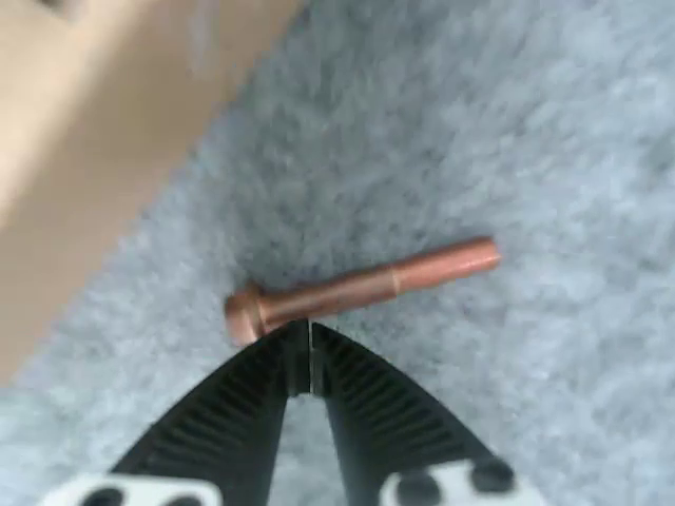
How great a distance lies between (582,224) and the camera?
13.6cm

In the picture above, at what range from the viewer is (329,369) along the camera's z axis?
0.364ft

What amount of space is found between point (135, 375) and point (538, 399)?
12.3cm

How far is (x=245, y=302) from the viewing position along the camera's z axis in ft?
0.44

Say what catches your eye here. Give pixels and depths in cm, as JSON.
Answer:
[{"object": "copper bolt", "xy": [365, 287], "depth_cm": 13.4}]

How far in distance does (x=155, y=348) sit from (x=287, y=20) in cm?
9.9

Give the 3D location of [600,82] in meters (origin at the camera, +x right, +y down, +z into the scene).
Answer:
(0.071, -0.046, 0.128)

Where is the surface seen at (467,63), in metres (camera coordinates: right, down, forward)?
(0.035, -0.050, 0.126)

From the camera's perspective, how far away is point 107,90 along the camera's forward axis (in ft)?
0.22

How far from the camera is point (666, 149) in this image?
131 millimetres

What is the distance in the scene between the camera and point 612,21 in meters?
0.12

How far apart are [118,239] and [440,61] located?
101 mm

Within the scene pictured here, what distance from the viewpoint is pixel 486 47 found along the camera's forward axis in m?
0.13

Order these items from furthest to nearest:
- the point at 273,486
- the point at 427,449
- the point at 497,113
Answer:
the point at 273,486 → the point at 497,113 → the point at 427,449

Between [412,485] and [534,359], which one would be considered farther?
[534,359]

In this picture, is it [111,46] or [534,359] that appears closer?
[111,46]

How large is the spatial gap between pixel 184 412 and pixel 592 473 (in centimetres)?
13.1

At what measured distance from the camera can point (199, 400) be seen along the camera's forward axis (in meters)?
0.10
